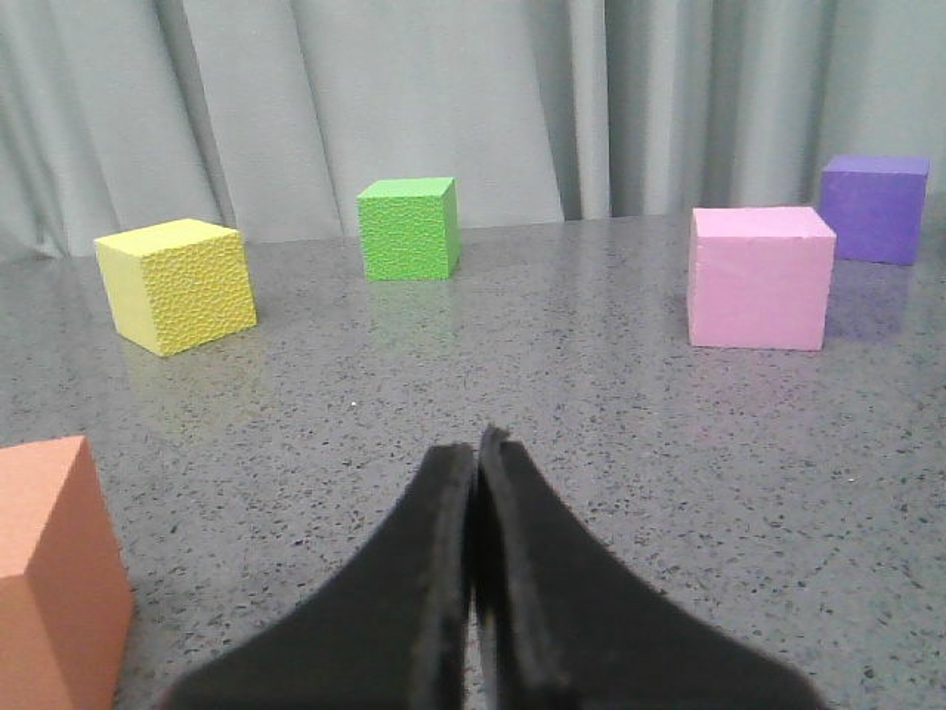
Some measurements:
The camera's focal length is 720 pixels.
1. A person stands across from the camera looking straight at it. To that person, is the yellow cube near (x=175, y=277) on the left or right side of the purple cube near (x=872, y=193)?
right
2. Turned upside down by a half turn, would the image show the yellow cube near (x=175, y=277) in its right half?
yes
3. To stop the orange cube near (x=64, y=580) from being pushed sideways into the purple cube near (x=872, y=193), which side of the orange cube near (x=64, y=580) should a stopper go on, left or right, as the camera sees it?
right
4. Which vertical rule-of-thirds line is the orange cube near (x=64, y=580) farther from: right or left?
right
